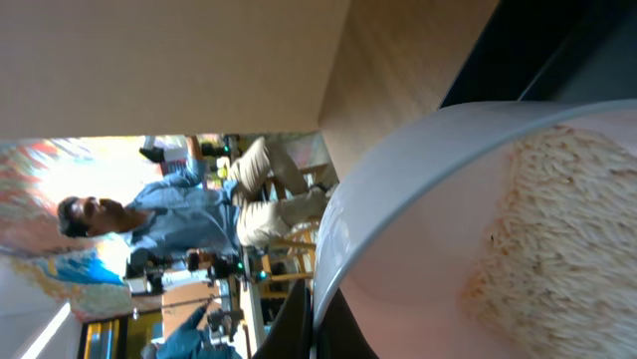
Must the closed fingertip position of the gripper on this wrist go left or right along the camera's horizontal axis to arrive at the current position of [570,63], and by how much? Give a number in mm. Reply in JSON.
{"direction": "right", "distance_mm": 120}

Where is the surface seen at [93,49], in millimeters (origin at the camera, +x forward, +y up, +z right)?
(323, 132, -228)

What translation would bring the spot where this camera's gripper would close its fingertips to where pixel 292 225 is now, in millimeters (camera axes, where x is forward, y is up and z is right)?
(1247, -157, -111)

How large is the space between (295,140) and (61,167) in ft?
5.92

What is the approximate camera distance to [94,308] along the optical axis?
3.14 m

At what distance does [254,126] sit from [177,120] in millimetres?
102

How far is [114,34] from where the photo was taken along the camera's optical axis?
0.32 m

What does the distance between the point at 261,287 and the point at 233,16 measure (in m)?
1.12

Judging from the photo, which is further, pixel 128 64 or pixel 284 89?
pixel 284 89

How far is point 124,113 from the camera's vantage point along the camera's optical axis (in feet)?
1.27

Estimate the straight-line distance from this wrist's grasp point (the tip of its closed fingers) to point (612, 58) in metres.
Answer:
0.16

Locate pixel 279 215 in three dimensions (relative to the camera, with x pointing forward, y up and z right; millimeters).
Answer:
(1289, -143, -159)

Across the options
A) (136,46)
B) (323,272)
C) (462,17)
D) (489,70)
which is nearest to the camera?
(323,272)

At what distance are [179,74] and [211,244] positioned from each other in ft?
3.98

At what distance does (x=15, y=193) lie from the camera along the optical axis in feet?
8.02

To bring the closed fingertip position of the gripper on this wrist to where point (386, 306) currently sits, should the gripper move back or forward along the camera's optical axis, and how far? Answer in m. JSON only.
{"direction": "forward", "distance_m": 0.043}

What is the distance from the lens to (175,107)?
15.77 inches

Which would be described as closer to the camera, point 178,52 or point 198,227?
point 178,52

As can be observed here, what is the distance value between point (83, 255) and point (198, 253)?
2.19 meters

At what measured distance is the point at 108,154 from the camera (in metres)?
2.46

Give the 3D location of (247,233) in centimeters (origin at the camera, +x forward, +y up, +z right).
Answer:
(135.7, -22.6, -30.1)

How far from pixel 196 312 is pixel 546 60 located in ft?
5.42

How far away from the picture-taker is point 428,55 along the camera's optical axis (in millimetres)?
247

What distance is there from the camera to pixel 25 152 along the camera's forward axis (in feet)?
7.57

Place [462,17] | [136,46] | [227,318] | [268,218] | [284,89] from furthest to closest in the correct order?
[227,318]
[268,218]
[284,89]
[136,46]
[462,17]

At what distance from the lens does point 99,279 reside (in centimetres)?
298.0
